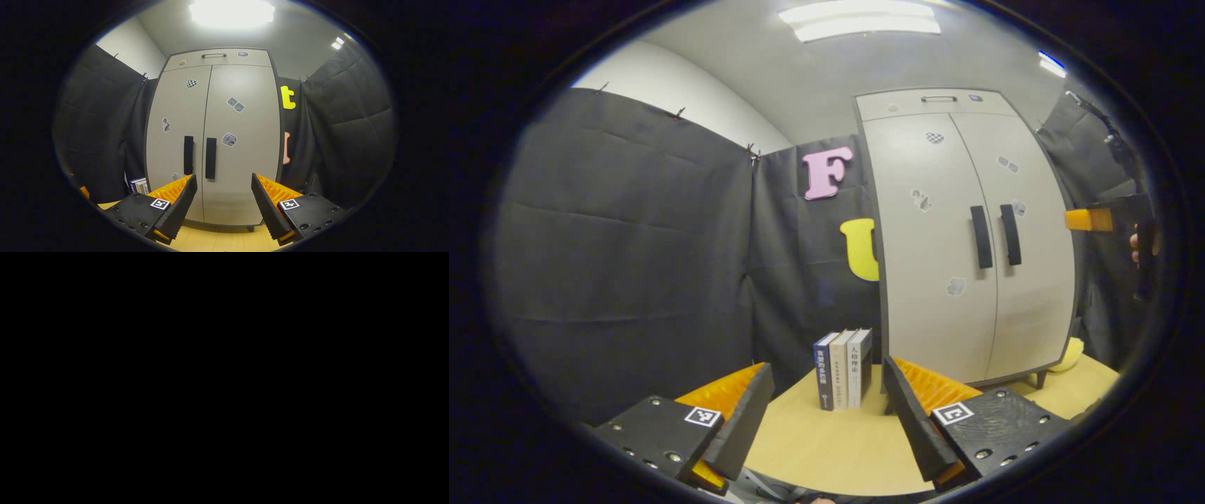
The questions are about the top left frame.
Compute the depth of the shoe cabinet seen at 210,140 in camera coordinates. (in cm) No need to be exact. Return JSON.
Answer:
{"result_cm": 35}
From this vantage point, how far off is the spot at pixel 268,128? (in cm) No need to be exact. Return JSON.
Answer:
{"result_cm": 35}
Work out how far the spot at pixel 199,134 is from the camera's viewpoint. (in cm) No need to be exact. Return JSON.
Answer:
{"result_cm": 37}
